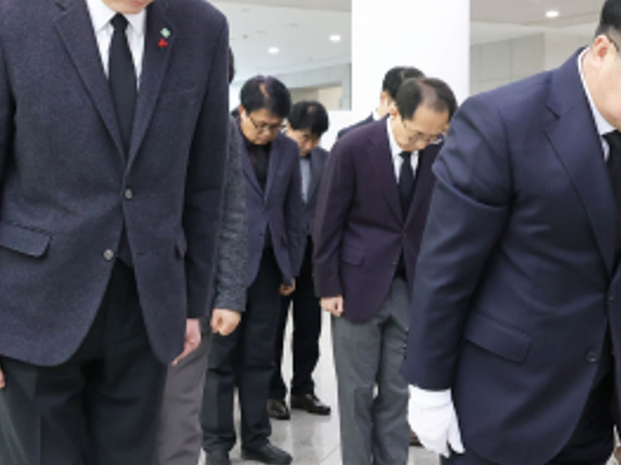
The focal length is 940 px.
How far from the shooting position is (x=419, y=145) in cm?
335

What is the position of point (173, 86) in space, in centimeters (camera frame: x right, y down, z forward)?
(-27, -29, 195)

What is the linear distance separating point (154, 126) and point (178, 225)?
21 centimetres

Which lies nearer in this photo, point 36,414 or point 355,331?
point 36,414

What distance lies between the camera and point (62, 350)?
6.22ft

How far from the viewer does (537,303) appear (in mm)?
1698

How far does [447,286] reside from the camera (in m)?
1.71

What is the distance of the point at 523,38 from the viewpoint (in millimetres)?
19308

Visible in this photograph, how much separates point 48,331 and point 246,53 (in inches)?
783

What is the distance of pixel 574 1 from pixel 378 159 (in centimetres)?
1299

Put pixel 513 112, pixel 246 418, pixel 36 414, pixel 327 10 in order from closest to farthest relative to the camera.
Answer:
pixel 513 112 → pixel 36 414 → pixel 246 418 → pixel 327 10

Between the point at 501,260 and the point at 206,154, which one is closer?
the point at 501,260

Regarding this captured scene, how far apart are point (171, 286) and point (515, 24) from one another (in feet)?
56.0

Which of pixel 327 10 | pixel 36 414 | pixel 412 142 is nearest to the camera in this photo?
pixel 36 414

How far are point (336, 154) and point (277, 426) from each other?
210 cm

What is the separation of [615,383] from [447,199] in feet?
1.65

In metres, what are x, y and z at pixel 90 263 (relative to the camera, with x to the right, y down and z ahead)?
(-0.41, 0.06, 1.89)

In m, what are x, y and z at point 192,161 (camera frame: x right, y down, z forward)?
(-0.25, -0.15, 2.10)

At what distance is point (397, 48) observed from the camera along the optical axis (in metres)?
5.31

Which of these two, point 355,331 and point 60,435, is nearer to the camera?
point 60,435

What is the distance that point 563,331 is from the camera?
1704mm

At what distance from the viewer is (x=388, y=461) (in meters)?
3.59

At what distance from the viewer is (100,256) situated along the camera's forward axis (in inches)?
74.6
